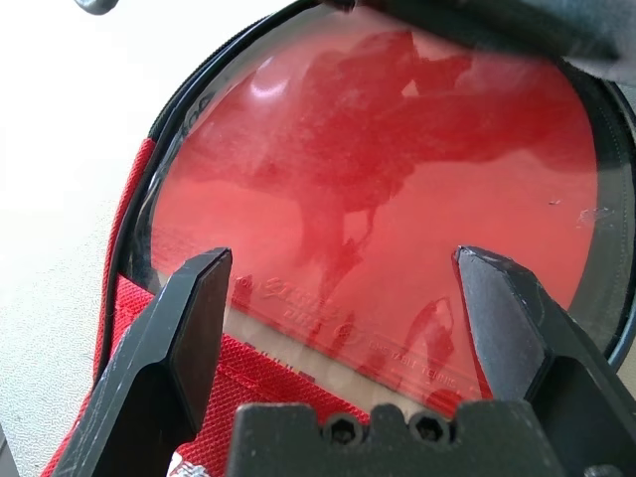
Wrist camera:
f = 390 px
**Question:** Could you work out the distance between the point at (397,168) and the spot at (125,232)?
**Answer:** about 4.0 inches

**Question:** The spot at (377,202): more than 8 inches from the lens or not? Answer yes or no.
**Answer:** no

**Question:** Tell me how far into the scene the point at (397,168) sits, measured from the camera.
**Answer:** about 5.5 inches

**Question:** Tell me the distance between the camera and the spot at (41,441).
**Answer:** about 5.4 inches

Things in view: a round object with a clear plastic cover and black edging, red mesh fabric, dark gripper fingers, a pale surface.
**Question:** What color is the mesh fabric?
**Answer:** Red

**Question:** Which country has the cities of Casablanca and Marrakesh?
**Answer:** Casablanca and Marrakesh are both in Morocco.

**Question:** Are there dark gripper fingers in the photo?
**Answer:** Yes, two dark gripper fingers reach in from the bottom of the photo.

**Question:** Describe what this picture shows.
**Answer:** A gripper's dark fingers are positioned over a rounded case with a clear plastic window, black edging and red mesh fabric, with something red and shiny showing through the window, on a pale surface.

